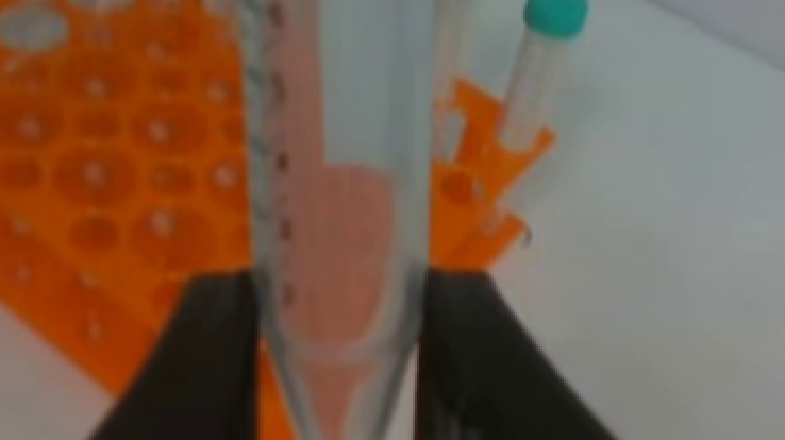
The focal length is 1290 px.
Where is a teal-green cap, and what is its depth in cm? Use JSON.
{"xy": [558, 9], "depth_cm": 43.3}
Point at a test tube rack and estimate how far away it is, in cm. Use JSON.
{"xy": [62, 149], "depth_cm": 42.9}
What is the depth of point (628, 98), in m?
0.579
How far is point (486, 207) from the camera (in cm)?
43.6
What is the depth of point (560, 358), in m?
0.459
